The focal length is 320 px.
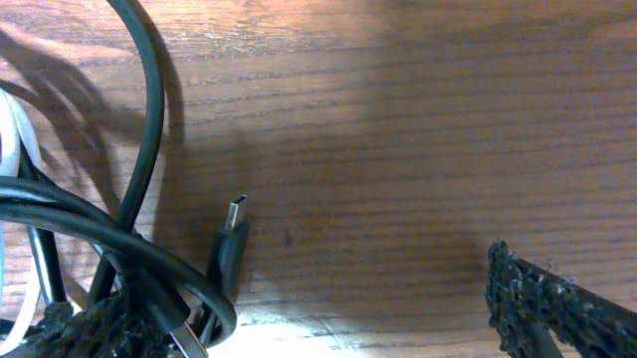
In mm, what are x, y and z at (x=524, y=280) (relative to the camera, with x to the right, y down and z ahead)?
(52, 26, 79)

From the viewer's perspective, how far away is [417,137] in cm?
9.7

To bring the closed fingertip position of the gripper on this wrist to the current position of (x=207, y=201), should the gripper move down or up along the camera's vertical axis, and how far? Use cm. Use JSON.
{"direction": "up", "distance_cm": 2.8}

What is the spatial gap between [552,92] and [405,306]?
0.261 ft

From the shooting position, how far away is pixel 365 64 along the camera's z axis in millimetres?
96

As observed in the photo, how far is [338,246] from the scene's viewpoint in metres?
0.099

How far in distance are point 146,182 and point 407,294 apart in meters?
0.086

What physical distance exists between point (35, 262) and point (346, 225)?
90 mm

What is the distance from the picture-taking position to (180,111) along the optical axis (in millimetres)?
96

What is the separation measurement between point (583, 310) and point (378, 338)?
5.6 cm

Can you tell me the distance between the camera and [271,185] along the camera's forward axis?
0.097 m

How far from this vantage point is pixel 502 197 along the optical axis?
99 millimetres

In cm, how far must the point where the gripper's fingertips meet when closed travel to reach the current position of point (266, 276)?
1.6

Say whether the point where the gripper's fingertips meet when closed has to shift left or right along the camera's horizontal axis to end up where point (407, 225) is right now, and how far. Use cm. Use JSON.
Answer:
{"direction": "right", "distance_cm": 2.8}

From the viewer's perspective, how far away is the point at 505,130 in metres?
0.098

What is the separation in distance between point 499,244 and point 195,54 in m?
0.107

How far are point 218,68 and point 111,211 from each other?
0.054 m

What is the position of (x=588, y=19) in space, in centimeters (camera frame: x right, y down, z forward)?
(8.2, -4.8, 9.6)

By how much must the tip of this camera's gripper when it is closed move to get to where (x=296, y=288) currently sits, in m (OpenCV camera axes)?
(-0.006, 0.000, 0.005)

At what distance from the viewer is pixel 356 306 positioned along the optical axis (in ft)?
0.328

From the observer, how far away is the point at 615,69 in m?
0.097

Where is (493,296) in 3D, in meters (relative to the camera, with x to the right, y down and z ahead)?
(0.046, 0.031, 0.083)
